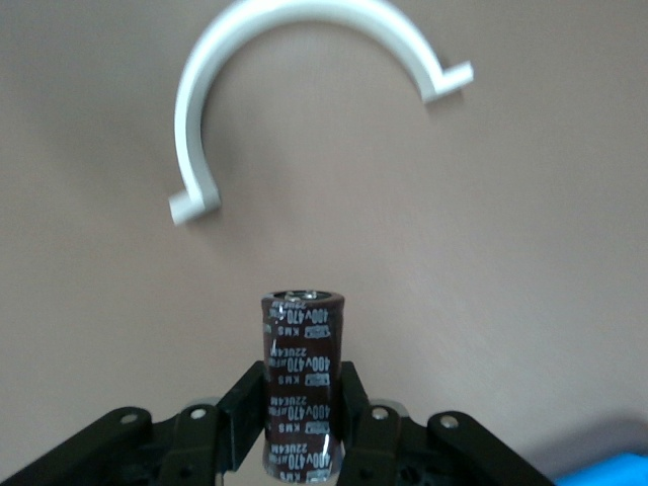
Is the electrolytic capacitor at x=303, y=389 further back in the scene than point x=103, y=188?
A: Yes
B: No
B

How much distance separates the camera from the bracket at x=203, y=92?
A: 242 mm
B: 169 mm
A

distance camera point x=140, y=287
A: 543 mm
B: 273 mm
B

